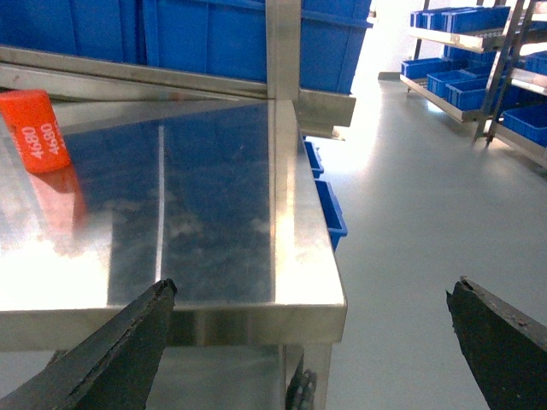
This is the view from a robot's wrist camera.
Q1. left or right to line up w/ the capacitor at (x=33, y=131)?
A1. left

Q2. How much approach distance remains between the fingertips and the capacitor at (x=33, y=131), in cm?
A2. approximately 28.6 centimeters

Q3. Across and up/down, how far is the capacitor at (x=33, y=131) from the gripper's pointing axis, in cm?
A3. 28.2 centimeters left; 4.0 centimeters down

